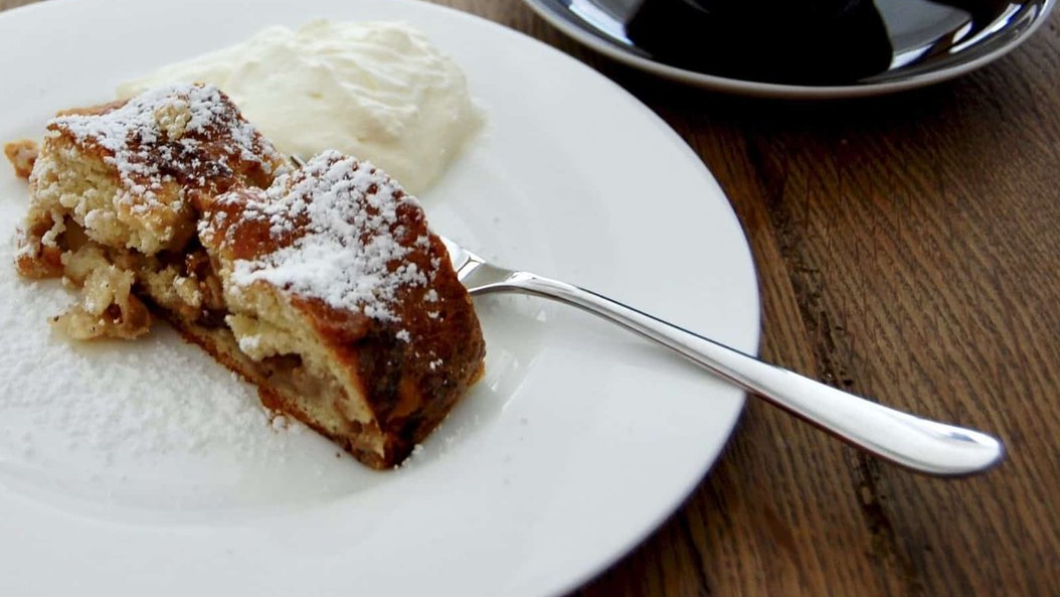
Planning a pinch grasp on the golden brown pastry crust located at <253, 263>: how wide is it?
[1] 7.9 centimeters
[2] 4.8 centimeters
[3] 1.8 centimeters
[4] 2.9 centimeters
2
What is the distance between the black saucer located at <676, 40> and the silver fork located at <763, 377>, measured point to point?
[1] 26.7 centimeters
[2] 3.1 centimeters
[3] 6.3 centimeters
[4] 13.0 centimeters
4
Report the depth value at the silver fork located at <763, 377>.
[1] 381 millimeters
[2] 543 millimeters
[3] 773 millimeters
1
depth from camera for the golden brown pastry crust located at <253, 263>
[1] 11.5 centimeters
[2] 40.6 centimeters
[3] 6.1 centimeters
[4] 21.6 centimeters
2
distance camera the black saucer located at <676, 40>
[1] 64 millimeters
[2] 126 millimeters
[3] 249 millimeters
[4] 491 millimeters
4
